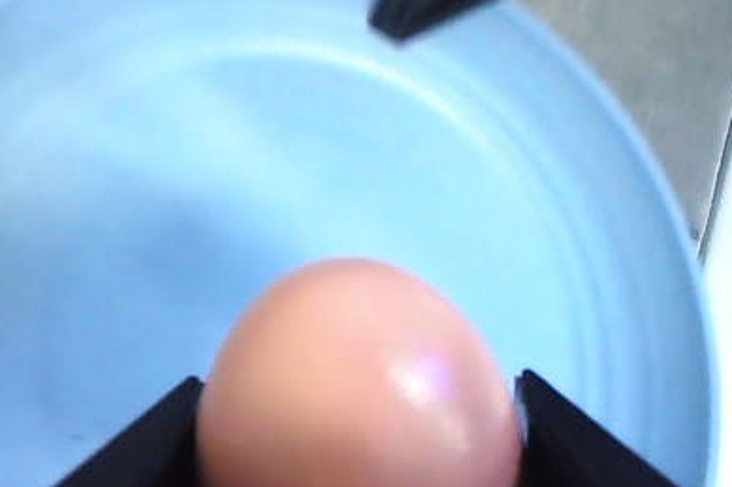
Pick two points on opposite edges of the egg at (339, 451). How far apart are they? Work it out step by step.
Physical size ≈ 3.9 cm
Edges: (198, 451), (520, 451)
Size in the image = 520 - 198 = 322 px
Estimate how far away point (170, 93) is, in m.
0.228
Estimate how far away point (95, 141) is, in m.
0.222
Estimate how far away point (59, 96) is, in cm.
21.7
